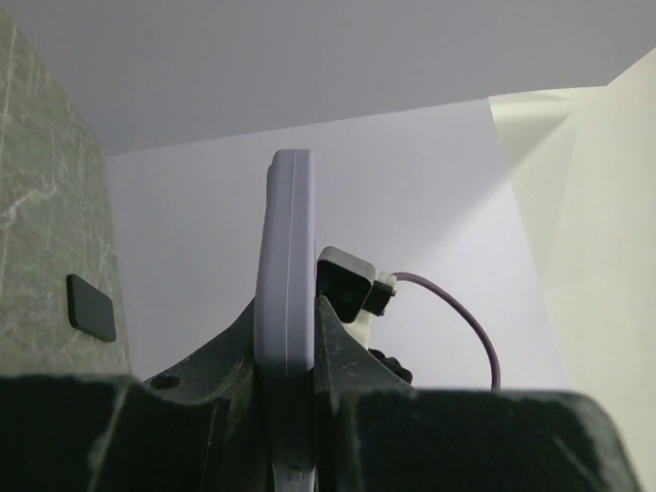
- Is the spot at x=519, y=222 nearer the camera than the spot at x=84, y=257 is?
= nope
- Compute the depth of the spot at x=201, y=149 in camera coordinates. Measure in centimeters. Number only.
= 92.2
- Estimate the distance from the camera to the spot at x=421, y=179. Measure in centimeters. Number only.
= 97.6
- Which object, the spot at x=650, y=213 or the spot at x=491, y=305, has more distance to the camera?
= spot at x=650, y=213
- Need depth of the spot at x=374, y=233 from the camera. Measure in centimeters. Number only.
= 92.8
